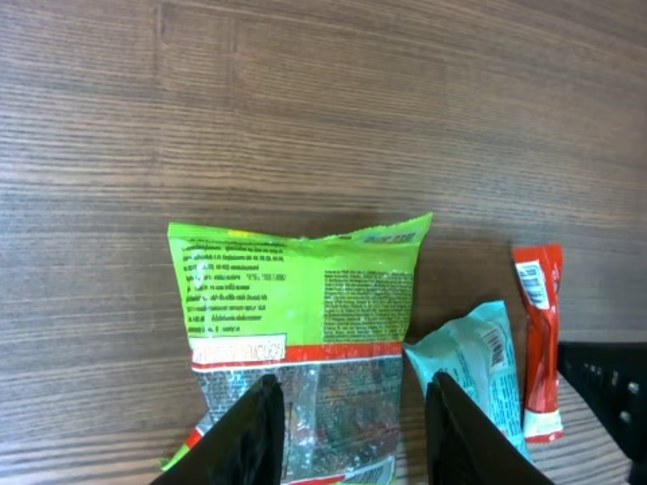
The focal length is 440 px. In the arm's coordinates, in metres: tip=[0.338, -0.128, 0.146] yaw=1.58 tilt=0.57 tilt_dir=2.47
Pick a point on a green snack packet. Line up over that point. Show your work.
Green snack packet: at (295, 302)
Going straight down, the gripper lands at: (257, 306)
Gap right in the image ≈ 0.020 m
Gap up in the image ≈ 0.001 m
Image right, in the arm's axes = (cos(yaw), sin(yaw)) = (cos(1.58), sin(1.58)) = (-0.009, 1.000)
Image up, in the arm's axes = (-sin(yaw), cos(yaw)) = (-1.000, -0.009)
Move = gap right * image right + gap up * image up = 0.020 * (-0.009, 1.000) + 0.001 * (-1.000, -0.009) = (-0.001, 0.020) m
Goal = tip + move = (0.338, -0.128) + (-0.001, 0.020) = (0.337, -0.108) m
Distance to move = sqrt((-0.001)^2 + 0.020^2) = 0.02002 m
Lined up before the move (within 0.02 m)? 0.02002 >= 0.02, so no
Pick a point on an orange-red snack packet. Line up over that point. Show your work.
Orange-red snack packet: at (538, 260)
Going straight down, the gripper lands at: (257, 306)
Gap right in the image ≈ 0.191 m
Gap up in the image ≈ 0.019 m
Image right, in the arm's axes = (cos(yaw), sin(yaw)) = (cos(1.58), sin(1.58)) = (-0.009, 1.000)
Image up, in the arm's axes = (-sin(yaw), cos(yaw)) = (-1.000, -0.009)
Move = gap right * image right + gap up * image up = 0.191 * (-0.009, 1.000) + 0.019 * (-1.000, -0.009) = (-0.021, 0.191) m
Goal = tip + move = (0.338, -0.128) + (-0.021, 0.191) = (0.317, 0.063) m
Distance to move = sqrt((-0.021)^2 + 0.191^2) = 0.192 m
Lined up before the move (within 0.02 m)? 0.192 >= 0.02, so no
